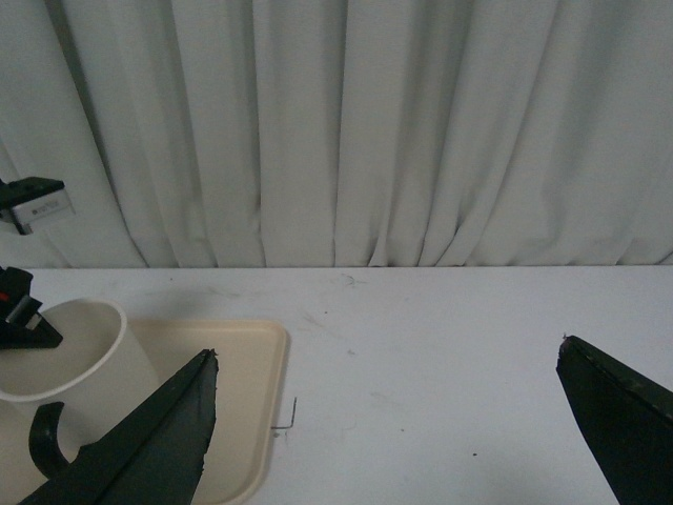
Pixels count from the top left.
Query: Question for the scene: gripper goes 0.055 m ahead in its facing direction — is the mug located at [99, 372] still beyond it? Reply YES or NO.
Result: YES
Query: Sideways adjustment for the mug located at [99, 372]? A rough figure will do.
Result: 17 cm to the left.
